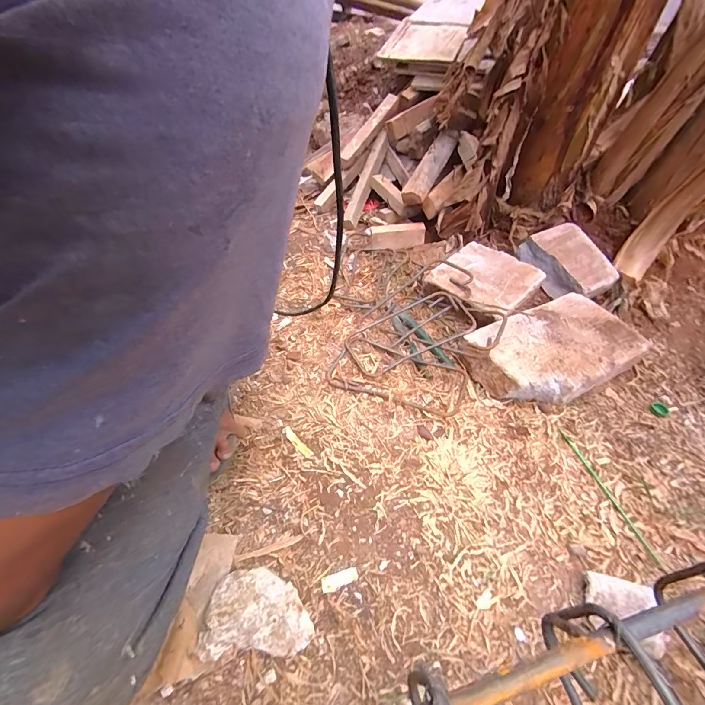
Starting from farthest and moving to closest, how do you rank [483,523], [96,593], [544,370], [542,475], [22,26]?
[544,370], [542,475], [483,523], [96,593], [22,26]

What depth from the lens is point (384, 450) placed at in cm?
57.0

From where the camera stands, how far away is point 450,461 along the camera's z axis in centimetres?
56.6

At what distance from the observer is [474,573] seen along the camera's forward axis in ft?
1.49

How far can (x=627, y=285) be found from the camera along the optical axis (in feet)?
2.85

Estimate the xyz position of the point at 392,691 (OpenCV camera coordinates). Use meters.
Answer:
(0.041, 0.352, 0.361)

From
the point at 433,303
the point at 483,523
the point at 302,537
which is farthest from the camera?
the point at 433,303

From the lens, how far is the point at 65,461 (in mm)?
121

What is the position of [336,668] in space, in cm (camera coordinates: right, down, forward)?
(-1.7, 33.1, 36.5)

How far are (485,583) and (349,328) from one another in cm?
50.3

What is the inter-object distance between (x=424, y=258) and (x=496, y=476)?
0.60 metres

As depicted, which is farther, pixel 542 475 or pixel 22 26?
pixel 542 475

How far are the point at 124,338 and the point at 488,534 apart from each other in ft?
1.74

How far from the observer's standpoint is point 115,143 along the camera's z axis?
0.256 ft

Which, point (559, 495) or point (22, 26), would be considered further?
point (559, 495)

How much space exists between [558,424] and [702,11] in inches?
43.45

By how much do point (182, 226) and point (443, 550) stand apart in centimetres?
50.8

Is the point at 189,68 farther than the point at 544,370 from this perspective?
No

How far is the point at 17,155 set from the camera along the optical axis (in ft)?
0.24

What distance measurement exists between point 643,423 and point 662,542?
230mm

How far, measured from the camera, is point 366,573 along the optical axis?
16.86 inches

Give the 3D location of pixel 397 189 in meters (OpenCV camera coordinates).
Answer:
(0.129, -0.468, 1.001)

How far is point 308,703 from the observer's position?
34.1 centimetres
